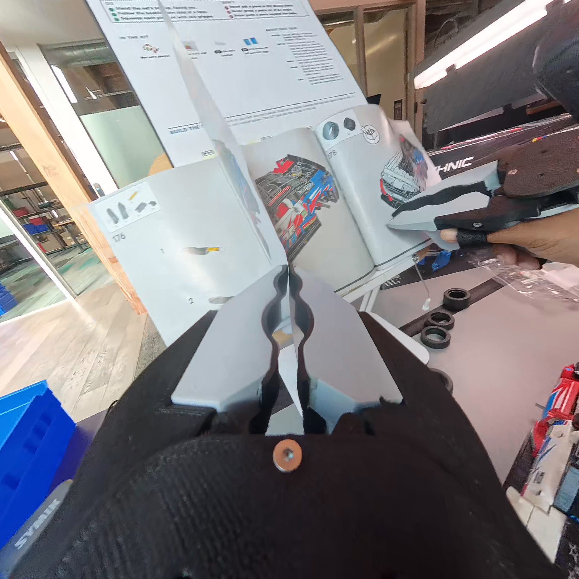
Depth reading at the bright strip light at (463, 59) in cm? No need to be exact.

35 cm.

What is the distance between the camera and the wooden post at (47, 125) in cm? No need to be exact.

167 cm.

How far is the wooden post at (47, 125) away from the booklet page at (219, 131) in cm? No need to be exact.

246 cm.

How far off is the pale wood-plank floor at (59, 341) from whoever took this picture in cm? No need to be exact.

223 cm.

